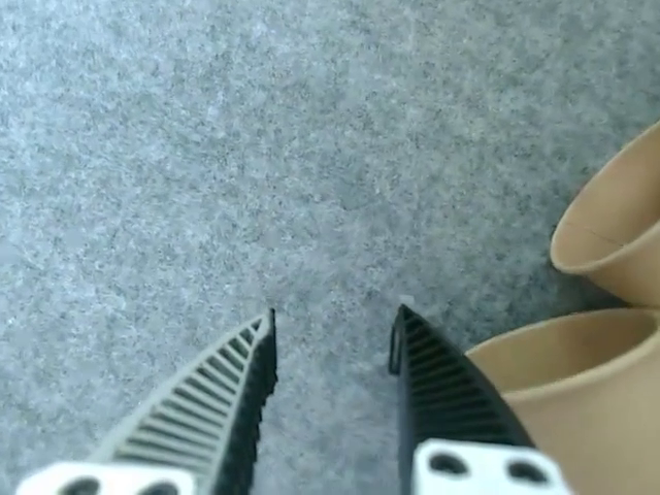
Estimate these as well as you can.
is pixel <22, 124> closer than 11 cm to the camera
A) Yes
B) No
B
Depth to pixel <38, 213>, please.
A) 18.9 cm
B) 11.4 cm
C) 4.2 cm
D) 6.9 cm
A
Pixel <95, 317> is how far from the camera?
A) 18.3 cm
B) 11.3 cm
A
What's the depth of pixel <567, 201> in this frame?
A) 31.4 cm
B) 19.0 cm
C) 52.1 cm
B
